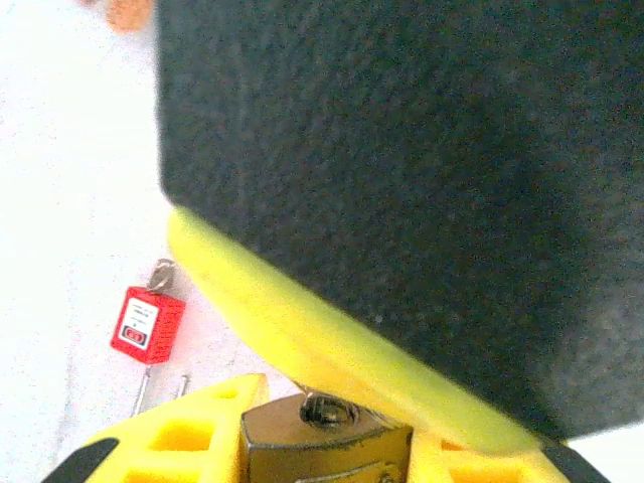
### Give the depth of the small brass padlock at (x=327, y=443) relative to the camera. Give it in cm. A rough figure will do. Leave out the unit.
6

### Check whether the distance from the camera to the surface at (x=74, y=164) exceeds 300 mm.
Yes

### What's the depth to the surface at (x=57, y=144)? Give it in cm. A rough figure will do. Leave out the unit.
37

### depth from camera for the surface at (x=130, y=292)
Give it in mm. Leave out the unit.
280

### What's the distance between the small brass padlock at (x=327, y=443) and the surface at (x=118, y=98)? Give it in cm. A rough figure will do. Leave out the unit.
38

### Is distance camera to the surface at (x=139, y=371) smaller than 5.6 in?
No

